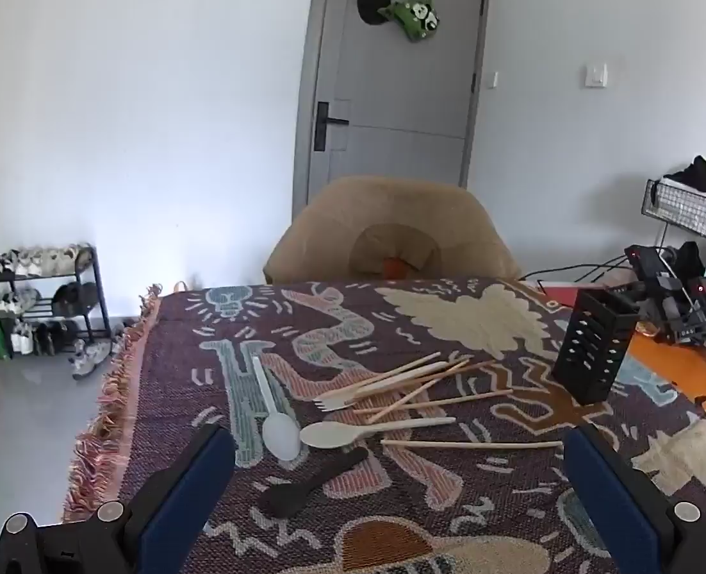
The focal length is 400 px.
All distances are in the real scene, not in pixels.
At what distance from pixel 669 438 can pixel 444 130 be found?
1770 millimetres

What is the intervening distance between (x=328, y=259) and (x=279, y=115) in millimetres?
1064

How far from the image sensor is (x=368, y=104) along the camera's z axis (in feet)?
5.521

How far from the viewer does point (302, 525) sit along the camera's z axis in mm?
251

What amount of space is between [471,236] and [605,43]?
0.898m

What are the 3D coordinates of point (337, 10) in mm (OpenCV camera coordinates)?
(-105, -1245, 1465)

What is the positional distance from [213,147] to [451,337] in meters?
1.495

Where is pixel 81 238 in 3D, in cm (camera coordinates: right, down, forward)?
(-134.5, -25.4, 159.7)

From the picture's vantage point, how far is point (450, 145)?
1847 millimetres

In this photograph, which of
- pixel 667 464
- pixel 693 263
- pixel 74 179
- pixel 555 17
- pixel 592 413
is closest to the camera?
pixel 667 464

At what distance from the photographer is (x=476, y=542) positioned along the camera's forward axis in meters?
0.235

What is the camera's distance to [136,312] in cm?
182.1

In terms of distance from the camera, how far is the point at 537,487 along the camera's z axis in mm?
282

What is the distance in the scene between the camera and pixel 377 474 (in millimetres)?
304

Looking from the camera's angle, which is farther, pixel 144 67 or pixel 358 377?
pixel 144 67

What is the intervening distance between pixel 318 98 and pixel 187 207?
30.13 inches

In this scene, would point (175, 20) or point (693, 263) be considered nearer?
point (693, 263)

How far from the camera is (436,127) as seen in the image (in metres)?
1.796

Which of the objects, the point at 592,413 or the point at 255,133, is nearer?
the point at 592,413

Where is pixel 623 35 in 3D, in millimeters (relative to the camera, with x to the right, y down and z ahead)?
(814, -824, 839)

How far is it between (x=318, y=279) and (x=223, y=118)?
1.130 m

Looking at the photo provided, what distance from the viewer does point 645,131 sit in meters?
0.843

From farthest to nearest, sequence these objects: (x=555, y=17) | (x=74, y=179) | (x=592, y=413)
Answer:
1. (x=74, y=179)
2. (x=555, y=17)
3. (x=592, y=413)
